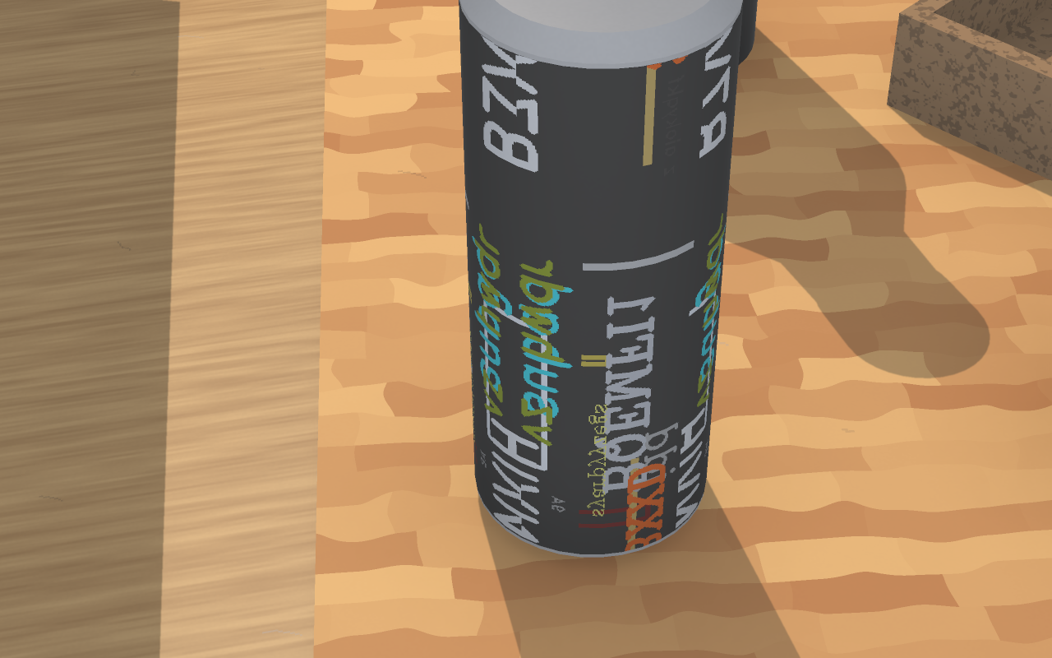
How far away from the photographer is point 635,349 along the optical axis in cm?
37.2

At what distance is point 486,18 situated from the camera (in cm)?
33.8

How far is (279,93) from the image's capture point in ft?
1.84

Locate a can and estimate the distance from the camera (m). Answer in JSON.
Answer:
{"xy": [595, 260], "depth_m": 0.357}

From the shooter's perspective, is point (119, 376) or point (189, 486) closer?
point (189, 486)

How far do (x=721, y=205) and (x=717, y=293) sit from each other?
2.4 centimetres

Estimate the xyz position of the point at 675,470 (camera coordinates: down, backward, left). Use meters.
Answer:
(0.030, -0.402, -0.032)

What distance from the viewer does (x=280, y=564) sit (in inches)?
16.33

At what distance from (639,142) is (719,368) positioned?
0.13 meters

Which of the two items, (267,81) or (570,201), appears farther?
(267,81)

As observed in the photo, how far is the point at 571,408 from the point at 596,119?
71 mm

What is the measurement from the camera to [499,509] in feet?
1.36

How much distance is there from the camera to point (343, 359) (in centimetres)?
46.7

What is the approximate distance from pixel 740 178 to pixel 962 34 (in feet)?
0.24

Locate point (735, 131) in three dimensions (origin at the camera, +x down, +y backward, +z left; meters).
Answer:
(-0.058, -0.544, -0.061)

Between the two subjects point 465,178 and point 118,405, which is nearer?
point 465,178

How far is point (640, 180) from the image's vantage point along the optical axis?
34.6 centimetres

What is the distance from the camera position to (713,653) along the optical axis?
394mm
